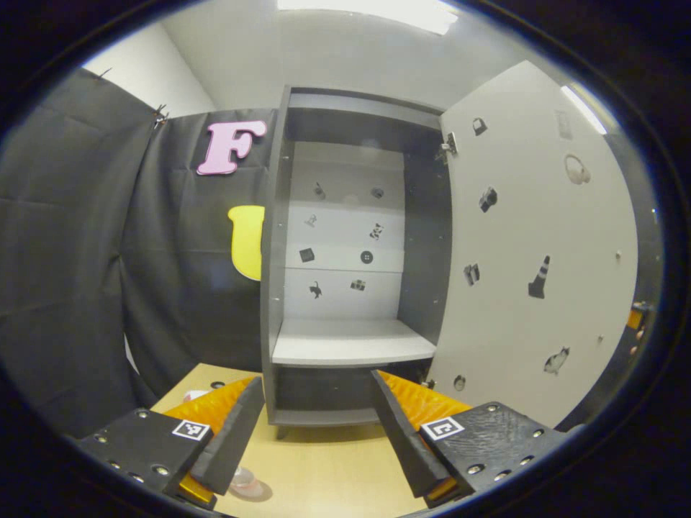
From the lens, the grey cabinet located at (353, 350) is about 45.4 centimeters away.
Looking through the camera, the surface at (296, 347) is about 44.7 centimeters away.
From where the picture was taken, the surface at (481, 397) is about 26.3 centimeters away.
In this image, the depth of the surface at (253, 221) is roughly 79.0 centimeters.
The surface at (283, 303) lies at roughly 58.5 centimeters from the camera.
